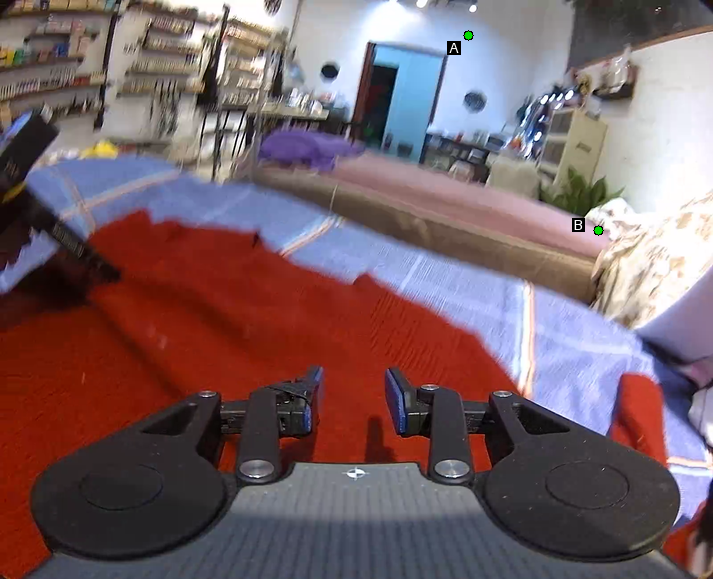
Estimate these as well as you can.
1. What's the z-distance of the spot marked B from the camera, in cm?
109.8 centimeters
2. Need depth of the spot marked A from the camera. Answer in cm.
341.1 centimeters
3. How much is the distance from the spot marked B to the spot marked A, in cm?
403.9 centimeters
